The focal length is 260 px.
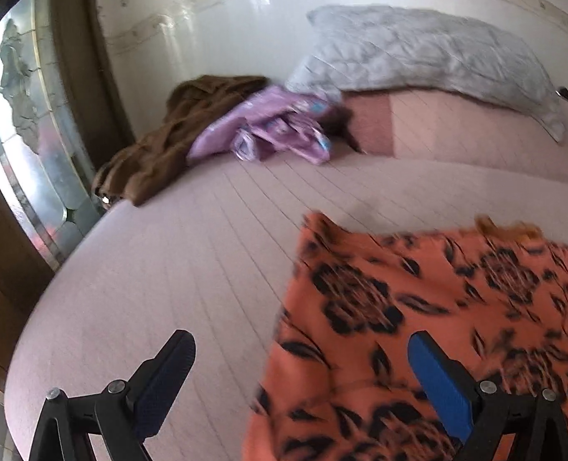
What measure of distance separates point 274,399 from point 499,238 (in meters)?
0.281

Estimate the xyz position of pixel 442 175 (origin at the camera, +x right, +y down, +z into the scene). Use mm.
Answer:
(274, -104, 381)

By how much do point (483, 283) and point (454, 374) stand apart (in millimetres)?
176

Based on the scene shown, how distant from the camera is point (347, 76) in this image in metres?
0.402

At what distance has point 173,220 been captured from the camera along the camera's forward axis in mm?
393

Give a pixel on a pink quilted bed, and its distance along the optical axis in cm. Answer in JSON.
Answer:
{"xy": [175, 265], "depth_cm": 30.2}

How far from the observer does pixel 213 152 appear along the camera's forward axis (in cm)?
50.7

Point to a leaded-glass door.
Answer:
[29,139]

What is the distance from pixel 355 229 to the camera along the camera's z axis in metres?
0.297

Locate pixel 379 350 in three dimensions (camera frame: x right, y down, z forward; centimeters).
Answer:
(6.6, 8.1, 15.3)

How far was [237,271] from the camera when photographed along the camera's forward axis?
27.1 centimetres

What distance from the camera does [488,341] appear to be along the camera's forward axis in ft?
0.412

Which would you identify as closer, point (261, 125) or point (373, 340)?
point (373, 340)

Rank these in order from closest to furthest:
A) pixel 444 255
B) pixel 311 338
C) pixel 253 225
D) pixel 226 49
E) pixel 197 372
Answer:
pixel 311 338
pixel 197 372
pixel 444 255
pixel 253 225
pixel 226 49

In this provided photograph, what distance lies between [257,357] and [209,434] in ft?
0.247

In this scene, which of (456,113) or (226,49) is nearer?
(456,113)

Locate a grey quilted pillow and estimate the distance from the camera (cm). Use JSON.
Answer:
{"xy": [425, 60], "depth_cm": 33.3}

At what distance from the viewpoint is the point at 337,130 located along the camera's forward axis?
1.810ft

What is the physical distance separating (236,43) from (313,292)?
0.861 meters

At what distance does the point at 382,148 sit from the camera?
1.615 feet

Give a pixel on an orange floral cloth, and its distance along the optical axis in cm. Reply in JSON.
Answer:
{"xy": [446, 306], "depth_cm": 16.3}
